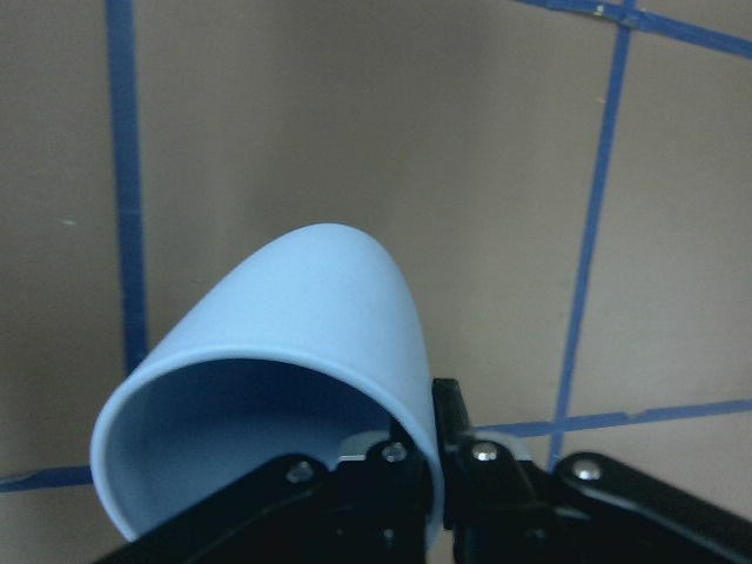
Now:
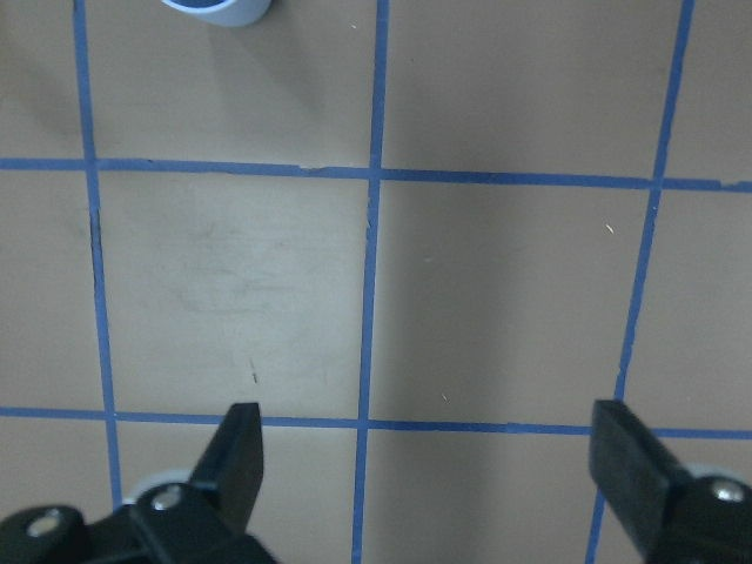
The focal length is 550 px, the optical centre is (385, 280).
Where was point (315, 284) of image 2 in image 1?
out of view
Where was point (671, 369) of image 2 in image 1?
out of view
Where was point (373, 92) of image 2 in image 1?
hidden
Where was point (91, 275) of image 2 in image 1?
out of view
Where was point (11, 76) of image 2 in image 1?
out of view
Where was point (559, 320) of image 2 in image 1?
out of view
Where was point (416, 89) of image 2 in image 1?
hidden
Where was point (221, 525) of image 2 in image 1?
on the gripper
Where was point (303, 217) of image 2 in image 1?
hidden
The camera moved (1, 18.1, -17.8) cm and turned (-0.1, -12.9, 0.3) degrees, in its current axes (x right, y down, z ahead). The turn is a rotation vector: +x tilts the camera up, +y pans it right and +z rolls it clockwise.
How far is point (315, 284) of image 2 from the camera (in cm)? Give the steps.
Match in image 1: out of view, so can't triangulate
Estimated depth ≈ 48.4 cm
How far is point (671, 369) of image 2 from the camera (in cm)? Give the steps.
Match in image 1: out of view, so can't triangulate
Estimated depth ≈ 50.6 cm
